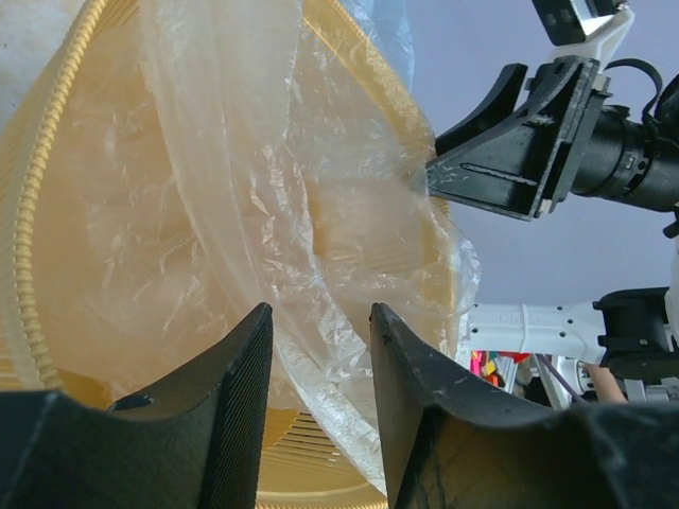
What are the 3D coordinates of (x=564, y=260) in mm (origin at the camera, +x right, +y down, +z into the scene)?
(405, 11, 839)

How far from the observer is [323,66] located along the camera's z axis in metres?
0.281

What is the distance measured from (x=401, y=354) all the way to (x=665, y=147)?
11.92 inches

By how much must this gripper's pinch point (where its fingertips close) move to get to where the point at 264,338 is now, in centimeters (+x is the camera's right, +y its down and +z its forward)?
(-1.5, 0.4, -2.4)

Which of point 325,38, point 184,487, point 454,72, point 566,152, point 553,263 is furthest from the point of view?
point 553,263

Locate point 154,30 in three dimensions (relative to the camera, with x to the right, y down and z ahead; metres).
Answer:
(-0.065, -0.079, 0.158)

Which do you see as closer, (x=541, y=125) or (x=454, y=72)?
(x=541, y=125)

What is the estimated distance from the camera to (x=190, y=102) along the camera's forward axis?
165 millimetres

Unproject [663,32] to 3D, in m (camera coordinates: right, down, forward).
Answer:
(0.428, -0.294, 0.617)

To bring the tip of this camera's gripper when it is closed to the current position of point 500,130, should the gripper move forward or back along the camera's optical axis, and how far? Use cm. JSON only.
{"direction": "forward", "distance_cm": 14.0}

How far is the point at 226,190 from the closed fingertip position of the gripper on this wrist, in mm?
61

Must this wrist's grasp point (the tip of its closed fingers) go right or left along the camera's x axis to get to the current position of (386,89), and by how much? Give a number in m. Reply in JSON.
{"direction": "right", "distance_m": 0.036}

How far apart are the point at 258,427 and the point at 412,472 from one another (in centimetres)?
4.9

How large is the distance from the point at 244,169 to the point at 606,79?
0.240 m

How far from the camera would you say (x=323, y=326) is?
190 mm

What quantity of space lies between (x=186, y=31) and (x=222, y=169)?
5.1cm

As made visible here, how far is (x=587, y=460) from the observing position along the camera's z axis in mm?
34

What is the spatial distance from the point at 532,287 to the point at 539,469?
3.028 feet

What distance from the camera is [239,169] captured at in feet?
0.571

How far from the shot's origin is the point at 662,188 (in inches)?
12.60

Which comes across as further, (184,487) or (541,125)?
(541,125)

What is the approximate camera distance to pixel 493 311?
1.952 ft

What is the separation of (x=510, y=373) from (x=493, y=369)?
16.8 cm

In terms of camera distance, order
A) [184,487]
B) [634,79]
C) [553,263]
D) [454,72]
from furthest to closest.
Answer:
1. [553,263]
2. [454,72]
3. [634,79]
4. [184,487]

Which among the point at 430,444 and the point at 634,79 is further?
the point at 634,79

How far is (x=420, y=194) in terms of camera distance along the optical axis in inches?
12.17

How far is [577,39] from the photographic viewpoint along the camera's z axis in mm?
302
